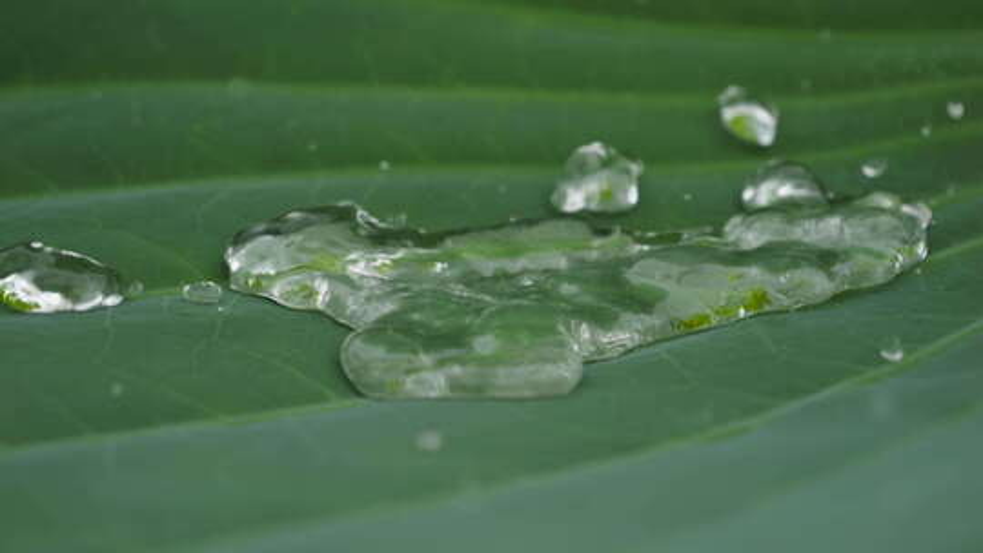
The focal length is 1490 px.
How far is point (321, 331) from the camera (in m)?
0.085
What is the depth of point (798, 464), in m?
0.071
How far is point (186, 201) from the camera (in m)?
0.098
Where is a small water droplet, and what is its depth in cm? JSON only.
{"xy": [597, 180], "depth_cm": 10.1}
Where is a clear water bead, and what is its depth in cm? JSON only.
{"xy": [554, 286], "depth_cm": 8.9}
